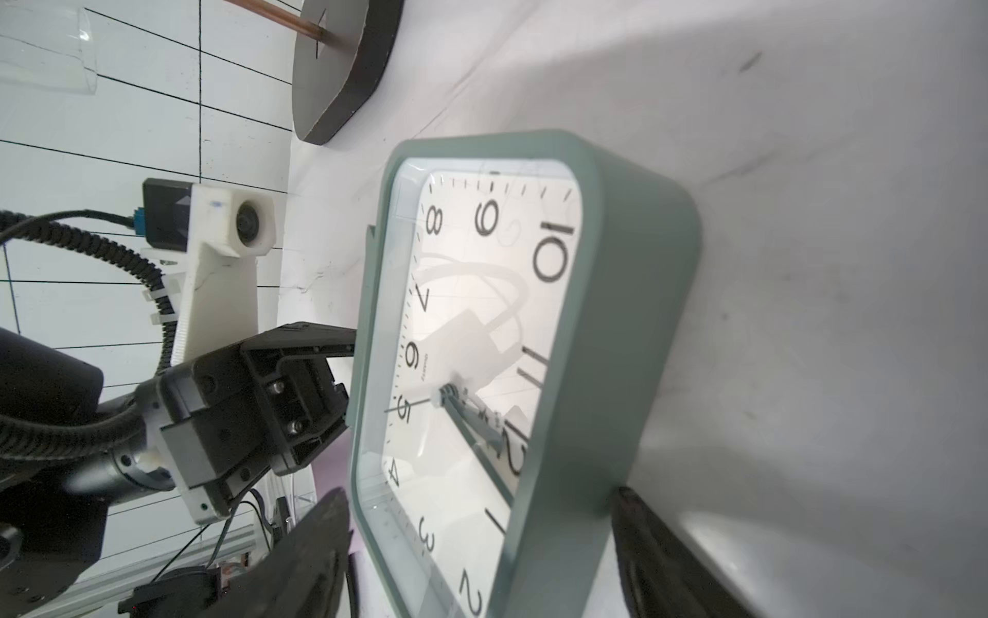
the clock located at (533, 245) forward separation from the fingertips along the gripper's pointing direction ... 23 mm
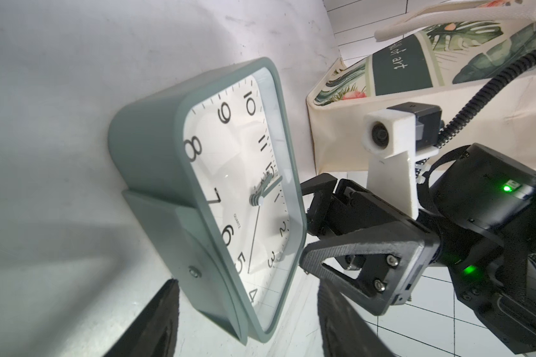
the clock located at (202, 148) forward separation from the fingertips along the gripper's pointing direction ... 19 mm
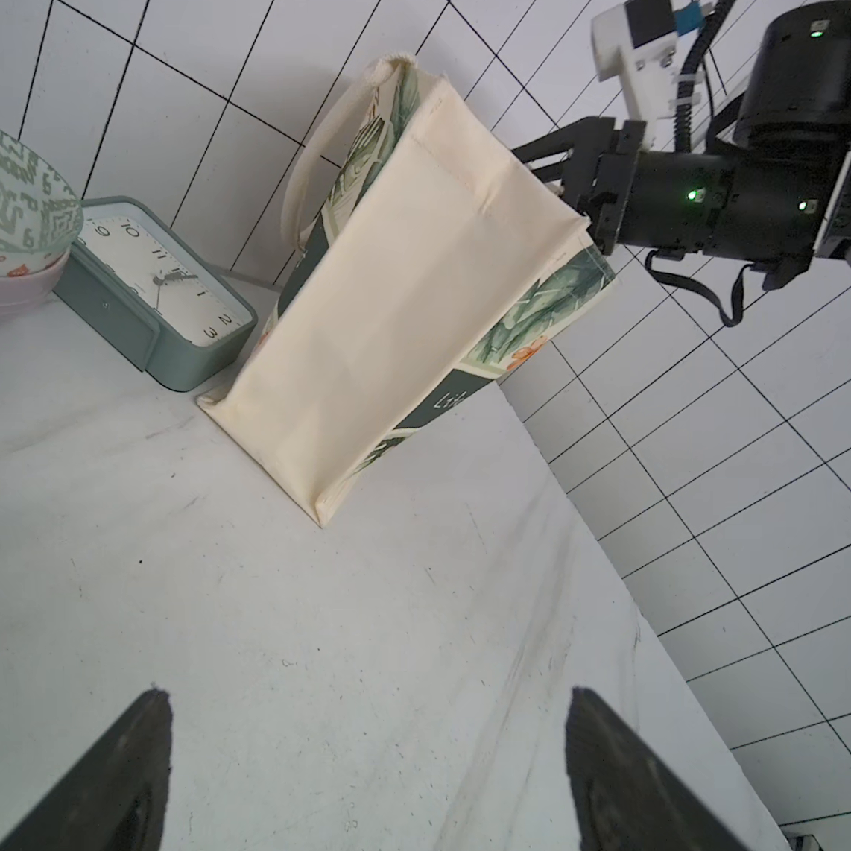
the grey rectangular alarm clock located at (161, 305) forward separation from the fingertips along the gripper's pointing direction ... 294 mm
